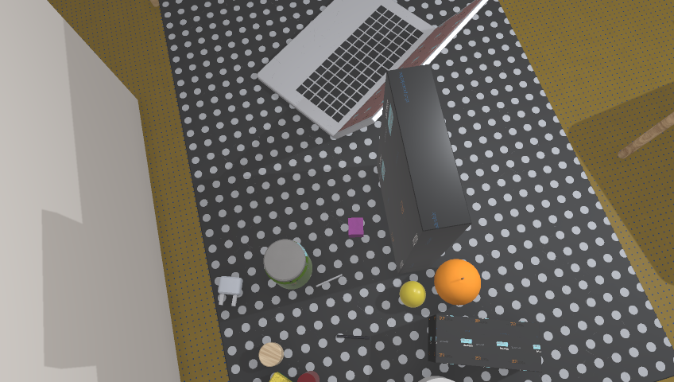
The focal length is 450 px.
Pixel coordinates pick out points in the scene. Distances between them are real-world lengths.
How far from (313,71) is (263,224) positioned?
323 mm

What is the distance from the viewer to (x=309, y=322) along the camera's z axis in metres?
0.748

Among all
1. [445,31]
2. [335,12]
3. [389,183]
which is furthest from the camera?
[335,12]

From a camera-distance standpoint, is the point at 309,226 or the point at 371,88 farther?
the point at 371,88

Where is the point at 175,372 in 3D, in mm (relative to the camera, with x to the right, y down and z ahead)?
(-480, 537, 1327)

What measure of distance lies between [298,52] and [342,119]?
0.588 ft

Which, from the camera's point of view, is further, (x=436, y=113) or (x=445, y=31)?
(x=445, y=31)

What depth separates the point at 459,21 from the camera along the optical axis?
28.78 inches

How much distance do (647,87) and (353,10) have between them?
4.119 ft

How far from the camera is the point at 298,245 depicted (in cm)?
69.4

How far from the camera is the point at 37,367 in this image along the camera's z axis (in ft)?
2.544

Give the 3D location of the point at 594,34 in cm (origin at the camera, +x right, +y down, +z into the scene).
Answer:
(96.4, -58.4, 166.9)

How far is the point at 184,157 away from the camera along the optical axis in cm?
158.3

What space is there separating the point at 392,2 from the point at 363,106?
265mm

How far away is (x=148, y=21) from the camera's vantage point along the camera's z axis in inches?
70.21

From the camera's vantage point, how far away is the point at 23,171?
2.907 feet

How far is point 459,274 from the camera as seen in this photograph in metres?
0.696
